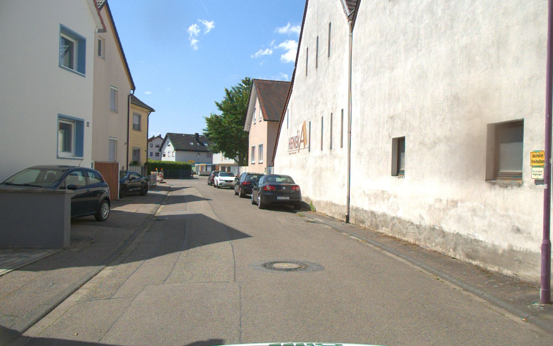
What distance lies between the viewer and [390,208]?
11.7m

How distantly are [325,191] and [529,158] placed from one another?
10.7 m

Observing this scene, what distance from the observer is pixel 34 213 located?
27.9ft

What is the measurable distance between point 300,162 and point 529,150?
14944 mm

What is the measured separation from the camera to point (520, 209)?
7.08 meters

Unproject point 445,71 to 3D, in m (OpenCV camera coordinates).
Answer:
(3.26, -1.87, 9.24)

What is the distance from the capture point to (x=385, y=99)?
12.1 meters

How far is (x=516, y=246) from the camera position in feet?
23.3

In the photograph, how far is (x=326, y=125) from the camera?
686 inches

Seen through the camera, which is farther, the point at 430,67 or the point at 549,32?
the point at 430,67

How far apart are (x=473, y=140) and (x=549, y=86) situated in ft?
6.17

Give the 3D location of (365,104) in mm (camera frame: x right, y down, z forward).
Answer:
(2457, -1814, 13488)

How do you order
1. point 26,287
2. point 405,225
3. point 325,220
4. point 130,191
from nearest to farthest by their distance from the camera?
point 26,287
point 405,225
point 325,220
point 130,191

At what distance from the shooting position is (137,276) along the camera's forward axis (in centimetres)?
692

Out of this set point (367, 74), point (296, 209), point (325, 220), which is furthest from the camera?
point (296, 209)

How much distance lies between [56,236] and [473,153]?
7.80 metres

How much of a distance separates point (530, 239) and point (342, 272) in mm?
2789

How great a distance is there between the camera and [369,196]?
1304 cm

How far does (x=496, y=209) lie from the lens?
25.0 feet

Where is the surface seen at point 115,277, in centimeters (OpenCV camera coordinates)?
(-245, 151, 687)

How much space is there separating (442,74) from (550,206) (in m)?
3.95

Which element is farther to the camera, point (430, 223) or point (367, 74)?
point (367, 74)

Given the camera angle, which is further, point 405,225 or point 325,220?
point 325,220
